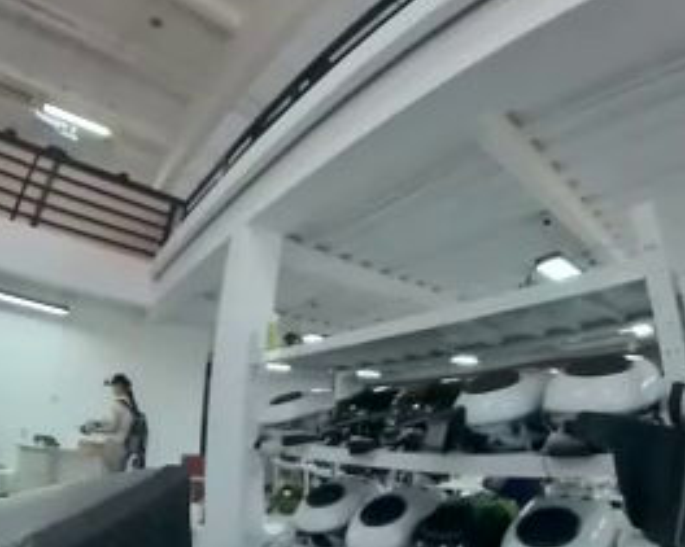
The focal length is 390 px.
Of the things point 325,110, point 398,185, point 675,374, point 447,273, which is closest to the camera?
point 675,374

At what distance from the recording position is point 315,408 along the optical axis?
1.92 metres

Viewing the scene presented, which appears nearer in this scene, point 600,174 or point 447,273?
point 600,174

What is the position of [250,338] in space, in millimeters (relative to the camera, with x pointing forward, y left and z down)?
(2280, 531, 367)

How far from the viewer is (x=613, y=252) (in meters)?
2.56

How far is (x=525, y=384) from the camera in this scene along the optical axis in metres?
1.01

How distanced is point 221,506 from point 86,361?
3.71m

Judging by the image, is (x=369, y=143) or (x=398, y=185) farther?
(x=398, y=185)

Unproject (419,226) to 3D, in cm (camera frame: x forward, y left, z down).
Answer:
(294.1, -57.4, -36.0)

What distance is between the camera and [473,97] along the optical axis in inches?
53.99

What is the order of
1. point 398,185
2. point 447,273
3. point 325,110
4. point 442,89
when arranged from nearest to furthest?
point 442,89
point 325,110
point 398,185
point 447,273

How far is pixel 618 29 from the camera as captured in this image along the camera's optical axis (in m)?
0.96

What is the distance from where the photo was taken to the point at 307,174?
1.97 metres

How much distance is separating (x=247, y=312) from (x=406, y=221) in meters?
1.32

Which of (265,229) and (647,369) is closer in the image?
(647,369)

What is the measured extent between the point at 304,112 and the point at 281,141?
0.26 metres

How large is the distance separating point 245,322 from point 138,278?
278.7 cm

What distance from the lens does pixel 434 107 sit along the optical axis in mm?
1450

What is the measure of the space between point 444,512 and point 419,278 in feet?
9.56

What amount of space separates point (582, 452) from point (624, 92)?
5.510ft

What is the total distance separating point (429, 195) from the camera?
2.54 metres

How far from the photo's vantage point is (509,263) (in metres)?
3.40

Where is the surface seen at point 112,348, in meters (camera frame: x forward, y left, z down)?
(4.941, 2.988, 0.939)
